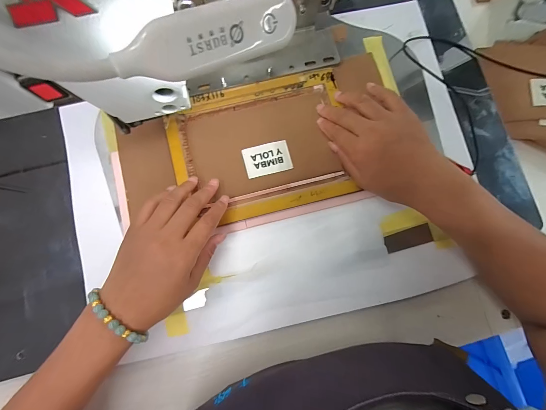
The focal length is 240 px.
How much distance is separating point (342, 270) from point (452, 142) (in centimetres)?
22.3

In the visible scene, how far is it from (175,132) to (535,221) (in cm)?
47.9

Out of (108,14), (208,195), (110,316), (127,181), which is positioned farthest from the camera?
(127,181)

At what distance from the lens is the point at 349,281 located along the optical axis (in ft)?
0.94

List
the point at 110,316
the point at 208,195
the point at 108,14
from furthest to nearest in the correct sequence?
the point at 208,195, the point at 110,316, the point at 108,14

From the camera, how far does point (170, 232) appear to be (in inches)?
8.71

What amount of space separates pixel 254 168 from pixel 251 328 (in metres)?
0.19

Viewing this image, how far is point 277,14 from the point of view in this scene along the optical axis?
0.455ft

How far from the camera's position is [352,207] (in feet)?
0.95

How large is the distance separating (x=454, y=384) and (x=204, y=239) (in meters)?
0.24

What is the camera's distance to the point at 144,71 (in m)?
0.12

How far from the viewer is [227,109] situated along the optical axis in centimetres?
30.8

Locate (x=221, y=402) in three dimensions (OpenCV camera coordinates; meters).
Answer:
(-0.045, 0.174, 0.208)

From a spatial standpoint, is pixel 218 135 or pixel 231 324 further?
pixel 218 135

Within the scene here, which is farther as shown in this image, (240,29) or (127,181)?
(127,181)

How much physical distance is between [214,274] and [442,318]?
11.44 inches

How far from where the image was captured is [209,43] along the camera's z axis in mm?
129

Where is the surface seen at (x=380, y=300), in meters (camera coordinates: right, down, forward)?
(0.130, 0.117, 0.288)

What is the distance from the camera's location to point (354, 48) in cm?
33.3

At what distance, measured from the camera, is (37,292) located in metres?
0.28

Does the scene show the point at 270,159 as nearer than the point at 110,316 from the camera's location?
No

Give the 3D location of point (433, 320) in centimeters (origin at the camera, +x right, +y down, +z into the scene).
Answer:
(20.2, 14.5, 29.8)
